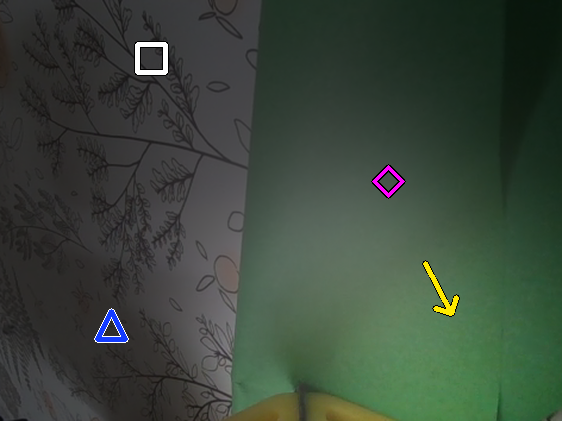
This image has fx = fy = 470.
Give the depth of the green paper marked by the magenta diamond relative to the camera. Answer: 6.3cm
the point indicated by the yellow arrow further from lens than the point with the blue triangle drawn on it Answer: no
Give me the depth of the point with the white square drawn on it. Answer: 10.4cm
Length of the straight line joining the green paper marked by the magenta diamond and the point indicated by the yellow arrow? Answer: 2.0cm
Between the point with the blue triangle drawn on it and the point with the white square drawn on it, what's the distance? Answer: 9.5cm
